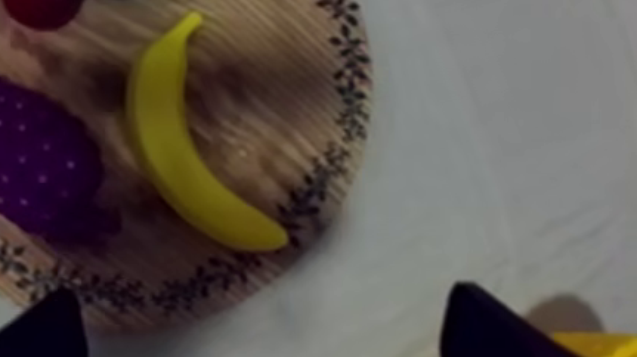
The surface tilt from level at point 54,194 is 14 deg.
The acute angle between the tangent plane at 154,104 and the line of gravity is 81 deg.
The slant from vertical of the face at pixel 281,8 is 75 deg.
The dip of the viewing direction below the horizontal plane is 73 deg.
